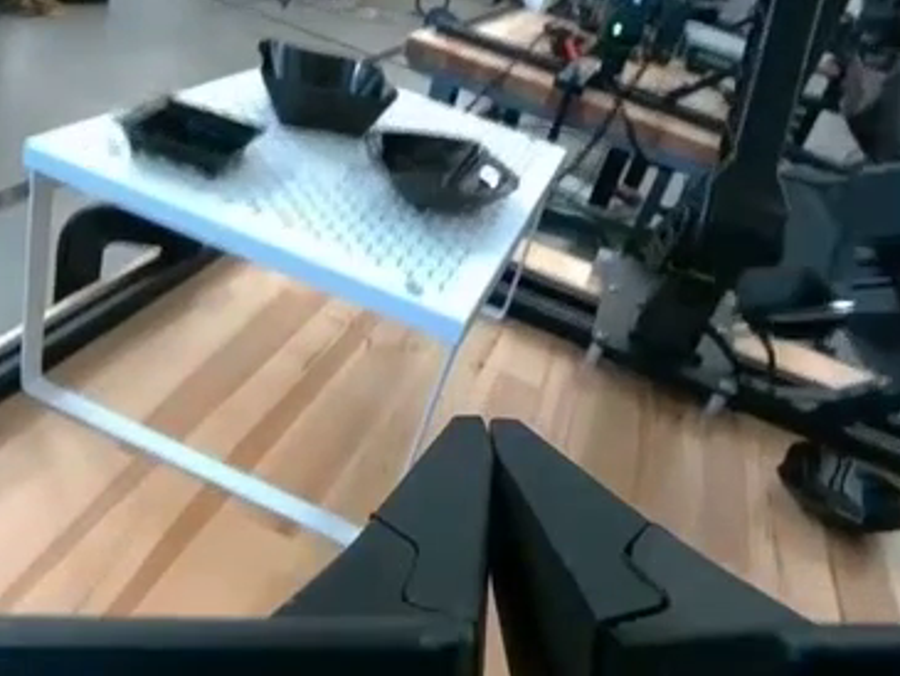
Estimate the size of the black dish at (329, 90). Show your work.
Physical size ≈ 7.7 cm
Opposite edges: (262, 78), (387, 106)
Size in pixels = √((387 - 262)² + (106 - 78)²) = 128 px
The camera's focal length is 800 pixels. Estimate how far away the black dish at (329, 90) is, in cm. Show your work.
Depth = focal length × physical size / size in pixels = 800 × 7.7 / 128 = 48.1 cm
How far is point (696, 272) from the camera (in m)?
0.646
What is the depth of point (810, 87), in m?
0.649
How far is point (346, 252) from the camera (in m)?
0.376
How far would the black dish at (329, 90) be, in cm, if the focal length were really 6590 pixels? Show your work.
Depth = focal length × physical size / size in pixels = 6590 × 7.7 / 128 = 396.4 cm
